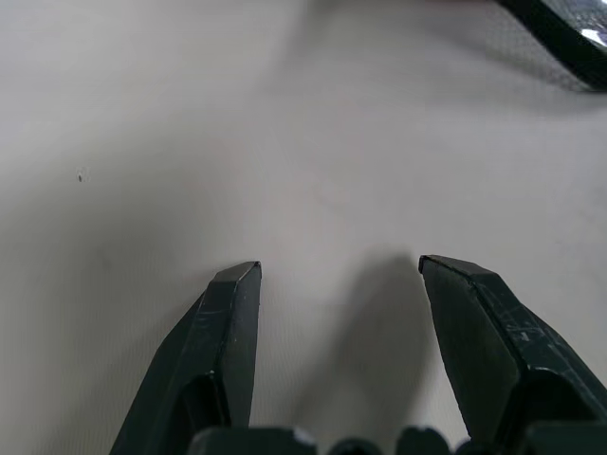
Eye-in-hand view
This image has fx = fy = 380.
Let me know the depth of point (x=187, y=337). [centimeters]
6.8 cm, roughly.

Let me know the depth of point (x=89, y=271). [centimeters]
10.5 cm, roughly.

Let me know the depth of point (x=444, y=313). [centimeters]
9.0 cm, roughly.

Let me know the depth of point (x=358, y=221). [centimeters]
11.7 cm, roughly.

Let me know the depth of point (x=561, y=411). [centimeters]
5.9 cm, roughly.

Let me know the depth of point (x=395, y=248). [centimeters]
11.3 cm, roughly.

